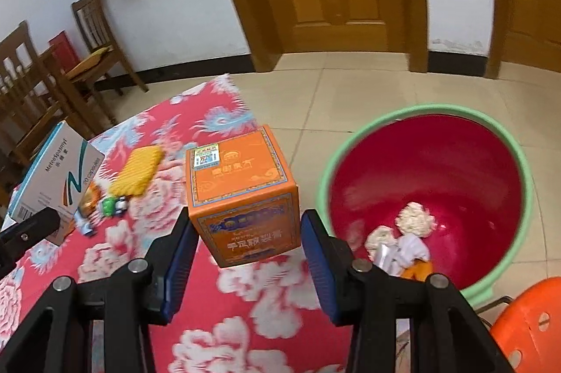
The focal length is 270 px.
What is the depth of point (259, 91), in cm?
144.1
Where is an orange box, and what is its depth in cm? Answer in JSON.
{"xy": [241, 187], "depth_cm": 10.5}
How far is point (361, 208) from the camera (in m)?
0.38
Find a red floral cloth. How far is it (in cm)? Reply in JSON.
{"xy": [251, 350], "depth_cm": 16.1}
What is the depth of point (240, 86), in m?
1.54
